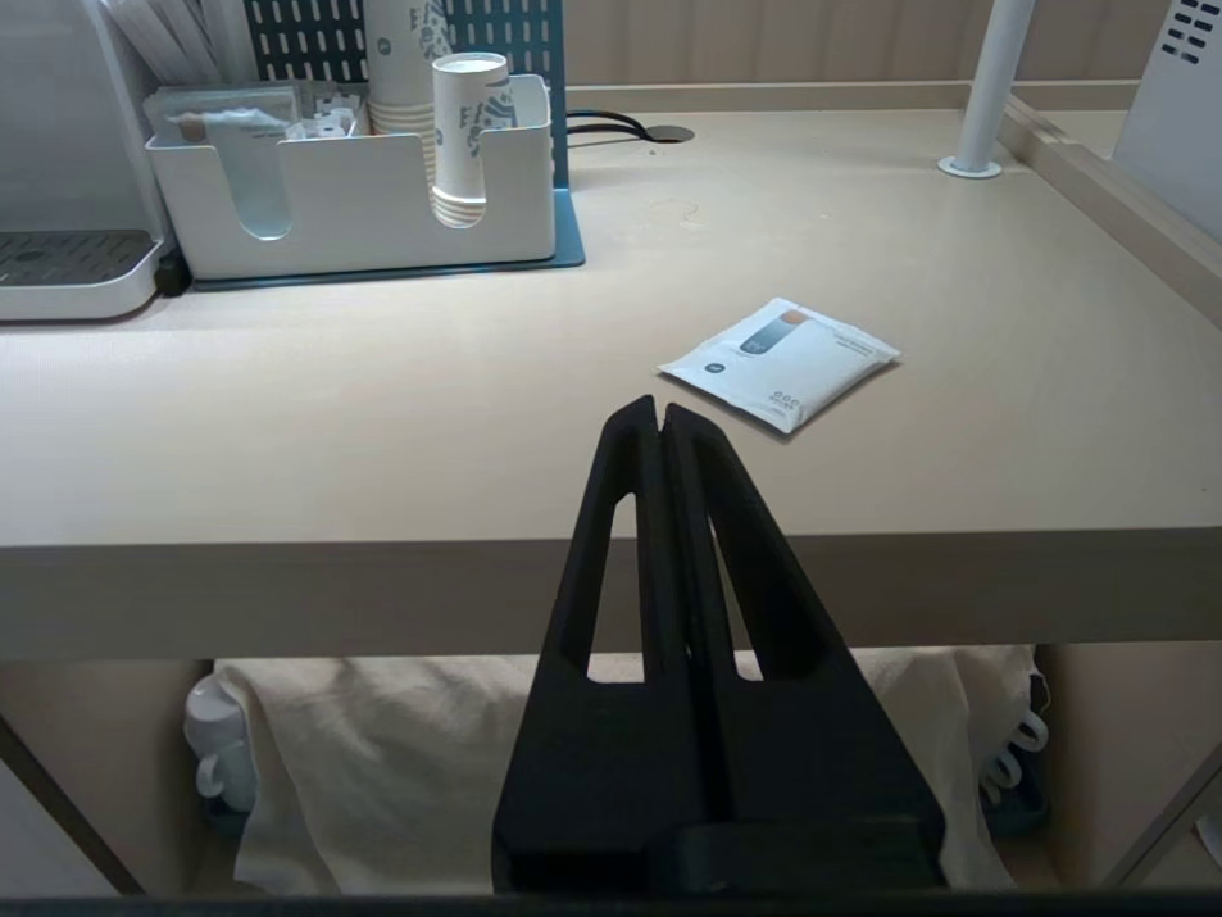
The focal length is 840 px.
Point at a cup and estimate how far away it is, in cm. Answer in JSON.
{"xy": [469, 75], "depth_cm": 56.8}
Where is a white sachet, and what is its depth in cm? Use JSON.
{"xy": [789, 357], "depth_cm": 52.8}
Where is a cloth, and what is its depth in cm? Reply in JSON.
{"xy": [385, 732], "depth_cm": 74.0}
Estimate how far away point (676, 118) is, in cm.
91.7
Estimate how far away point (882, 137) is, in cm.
86.1
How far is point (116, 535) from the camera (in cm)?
42.2
